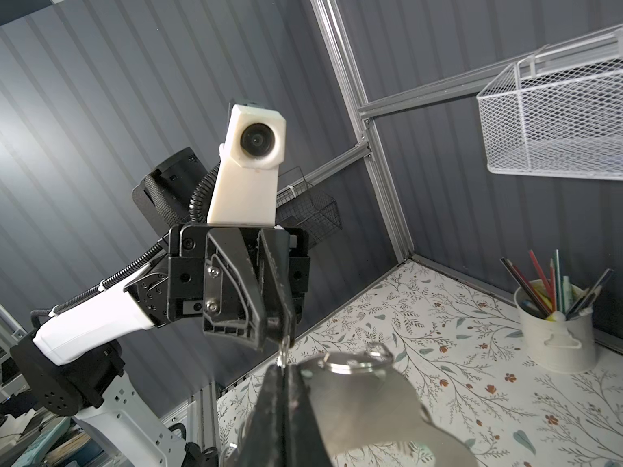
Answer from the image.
Between the spot at pixel column 256, row 129 and the spot at pixel column 510, row 449, the one more in the foreground is the spot at pixel column 256, row 129.
The spot at pixel column 439, row 138 lies at roughly 645 mm from the camera.
Of the spot at pixel column 135, row 370 and the spot at pixel column 532, row 329, the one farther from the camera is the spot at pixel column 135, row 370.
